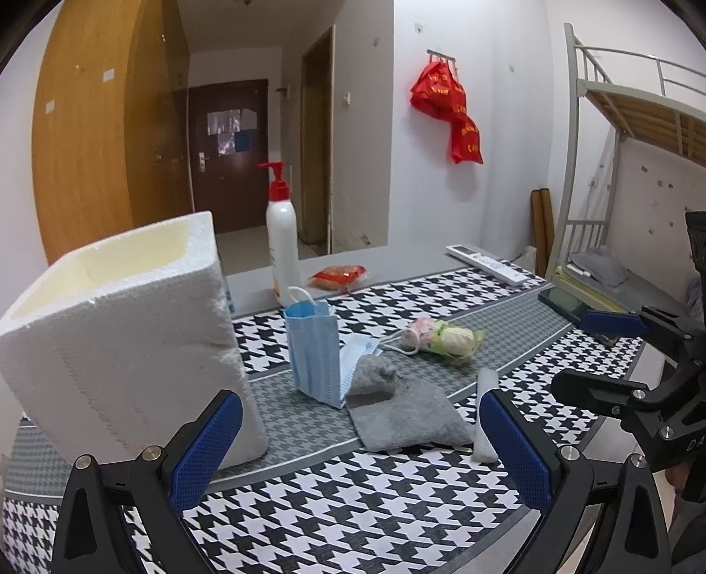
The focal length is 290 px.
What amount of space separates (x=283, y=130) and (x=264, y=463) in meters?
3.656

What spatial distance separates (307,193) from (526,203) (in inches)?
79.13

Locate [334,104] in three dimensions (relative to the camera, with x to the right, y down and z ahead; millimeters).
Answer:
(-137, -1310, 1766)

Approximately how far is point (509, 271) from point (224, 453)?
532 mm

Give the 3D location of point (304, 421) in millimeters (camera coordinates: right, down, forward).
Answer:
(-43, 116, 228)

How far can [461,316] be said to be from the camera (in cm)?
37.9

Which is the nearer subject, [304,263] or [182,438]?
[182,438]

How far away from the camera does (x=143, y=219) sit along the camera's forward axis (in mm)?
1171

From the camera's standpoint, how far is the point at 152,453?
0.199ft

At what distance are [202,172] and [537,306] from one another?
3.778 metres

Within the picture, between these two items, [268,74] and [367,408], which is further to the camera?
[268,74]

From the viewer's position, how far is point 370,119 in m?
1.419

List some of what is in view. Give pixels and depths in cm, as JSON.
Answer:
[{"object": "blue mask", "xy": [313, 351], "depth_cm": 22.7}, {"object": "foam box", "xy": [120, 337], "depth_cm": 10.7}]

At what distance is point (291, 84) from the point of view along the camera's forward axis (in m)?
2.584

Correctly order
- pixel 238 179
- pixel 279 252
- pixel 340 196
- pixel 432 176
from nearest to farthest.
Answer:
pixel 279 252 < pixel 432 176 < pixel 340 196 < pixel 238 179

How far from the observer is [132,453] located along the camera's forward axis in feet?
0.423

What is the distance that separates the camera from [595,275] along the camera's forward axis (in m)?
1.149

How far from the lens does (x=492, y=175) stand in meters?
1.648
